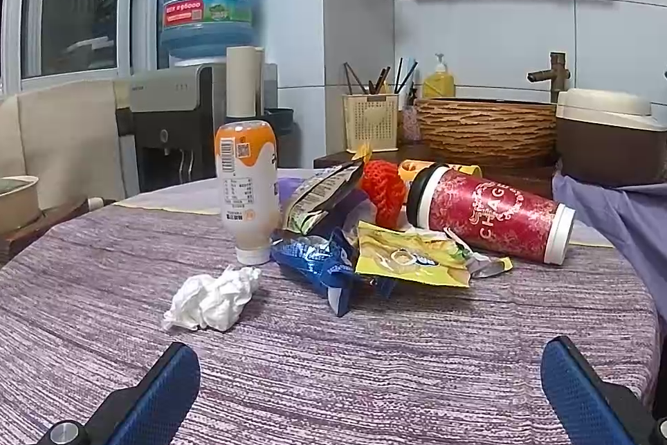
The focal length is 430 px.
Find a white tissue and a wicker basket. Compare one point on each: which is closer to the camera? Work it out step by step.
White tissue: pixel (205, 302), depth ≈ 30.4 cm
Wicker basket: pixel (466, 131), depth ≈ 88.7 cm
Compare the depths: 30.4 < 88.7
Answer: white tissue
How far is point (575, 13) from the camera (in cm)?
104.2
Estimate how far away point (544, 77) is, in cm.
104.1
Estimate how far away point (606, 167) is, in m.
0.717
